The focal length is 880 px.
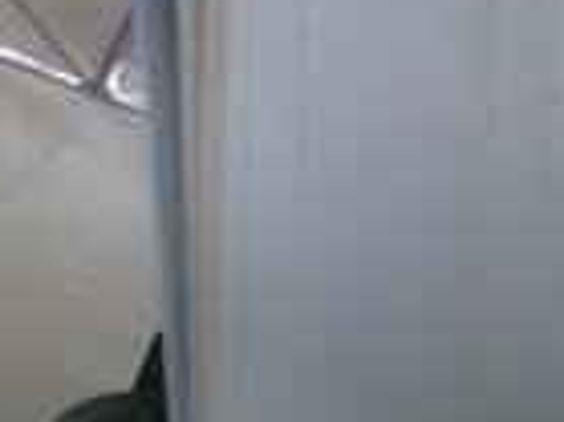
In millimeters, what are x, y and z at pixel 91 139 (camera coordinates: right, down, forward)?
(-72, -27, 341)

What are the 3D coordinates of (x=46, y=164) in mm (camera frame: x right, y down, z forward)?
(-89, -17, 341)

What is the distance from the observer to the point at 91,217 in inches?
13.10

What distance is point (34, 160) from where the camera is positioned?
0.342m

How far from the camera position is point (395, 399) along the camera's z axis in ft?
0.209

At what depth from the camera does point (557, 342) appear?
0.206 feet

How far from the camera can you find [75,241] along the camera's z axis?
331 millimetres

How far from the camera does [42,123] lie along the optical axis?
346 mm

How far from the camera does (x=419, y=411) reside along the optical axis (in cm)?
6.3

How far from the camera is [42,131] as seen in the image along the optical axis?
0.345 meters

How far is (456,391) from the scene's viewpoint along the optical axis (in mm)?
63
